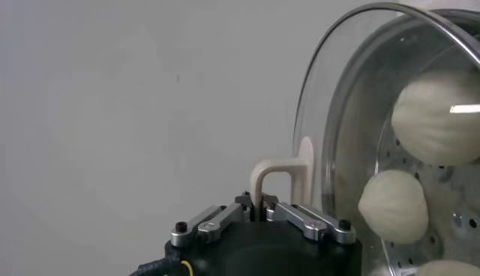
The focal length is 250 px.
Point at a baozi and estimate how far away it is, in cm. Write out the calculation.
Position in the image: (392, 206)
Endpoints: (384, 172), (401, 243)
Apparent span = √((401 - 384)² + (243 - 172)²) = 73 px
Actual span ≈ 7.3 cm
Distance = focal length × actual span / apparent span = 250 × 7.3 / 73 = 25.0 cm
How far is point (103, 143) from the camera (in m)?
0.498
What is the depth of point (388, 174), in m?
0.266
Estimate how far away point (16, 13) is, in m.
0.479
